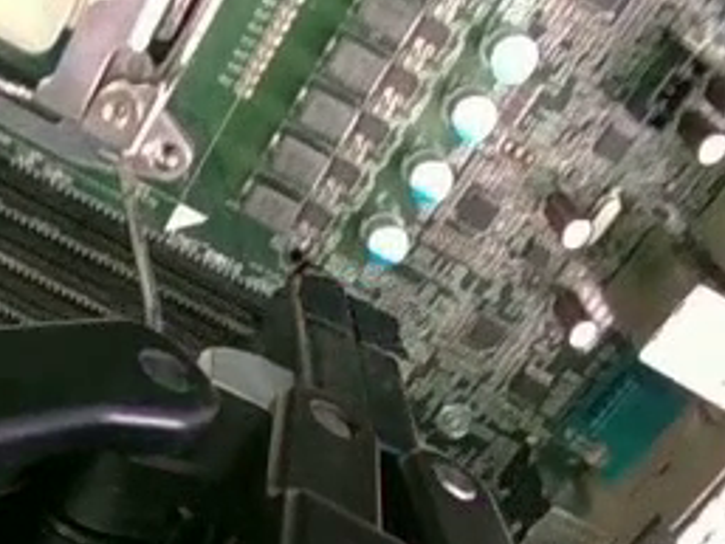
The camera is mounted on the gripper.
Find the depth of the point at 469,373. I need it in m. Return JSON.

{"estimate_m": 0.242}

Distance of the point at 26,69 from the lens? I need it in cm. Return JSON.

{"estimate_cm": 20.3}

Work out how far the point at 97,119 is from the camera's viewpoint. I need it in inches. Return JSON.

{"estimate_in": 8.2}

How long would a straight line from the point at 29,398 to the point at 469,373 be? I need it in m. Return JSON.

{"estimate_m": 0.157}

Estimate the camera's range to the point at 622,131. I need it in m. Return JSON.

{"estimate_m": 0.223}

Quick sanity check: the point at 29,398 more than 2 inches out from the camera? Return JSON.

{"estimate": true}

